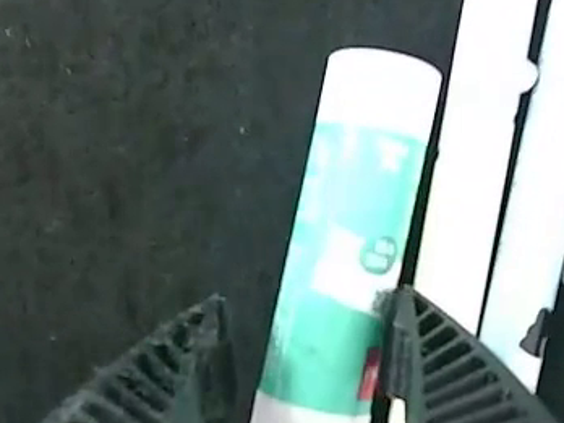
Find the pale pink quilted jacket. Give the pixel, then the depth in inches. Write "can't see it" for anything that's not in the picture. can't see it
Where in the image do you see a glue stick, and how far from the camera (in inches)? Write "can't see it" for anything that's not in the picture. x=355, y=172, 5 inches
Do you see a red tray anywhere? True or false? false
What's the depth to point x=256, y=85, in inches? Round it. 6 inches
